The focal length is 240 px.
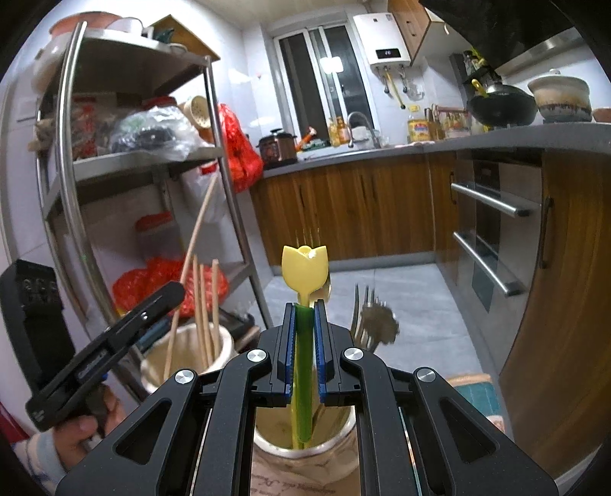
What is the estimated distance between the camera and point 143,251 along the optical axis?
71.0cm

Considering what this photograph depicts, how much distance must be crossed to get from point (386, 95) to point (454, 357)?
6.269ft

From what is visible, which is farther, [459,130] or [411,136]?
[411,136]

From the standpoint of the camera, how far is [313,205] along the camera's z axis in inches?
59.92

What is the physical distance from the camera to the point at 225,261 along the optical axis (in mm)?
1260

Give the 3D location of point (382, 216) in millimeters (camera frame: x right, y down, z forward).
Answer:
(484, -231, 1435)

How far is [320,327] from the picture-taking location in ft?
0.309

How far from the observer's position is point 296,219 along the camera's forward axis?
1.594 metres

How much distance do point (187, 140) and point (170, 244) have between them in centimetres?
38.9

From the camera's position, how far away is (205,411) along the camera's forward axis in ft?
0.202

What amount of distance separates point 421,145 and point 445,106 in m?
0.587

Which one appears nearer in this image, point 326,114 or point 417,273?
point 417,273

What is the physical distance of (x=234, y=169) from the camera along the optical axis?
4.100 ft

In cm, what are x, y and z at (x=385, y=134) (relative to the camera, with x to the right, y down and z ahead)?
(65.9, -97.9, 169.2)

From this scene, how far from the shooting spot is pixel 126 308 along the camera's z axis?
471 mm

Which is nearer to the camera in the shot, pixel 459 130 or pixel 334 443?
pixel 334 443

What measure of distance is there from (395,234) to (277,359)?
1510 mm

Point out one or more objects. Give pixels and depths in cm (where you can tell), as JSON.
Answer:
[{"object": "oven", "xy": [489, 237], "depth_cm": 59.1}, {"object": "printed cloth", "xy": [306, 485]}, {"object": "wok", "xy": [500, 107]}, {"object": "steel cup", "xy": [306, 454], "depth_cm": 9.7}, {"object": "white ceramic holder", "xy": [187, 357], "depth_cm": 17.6}, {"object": "steel shelf rack", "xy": [134, 160], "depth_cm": 38.5}]
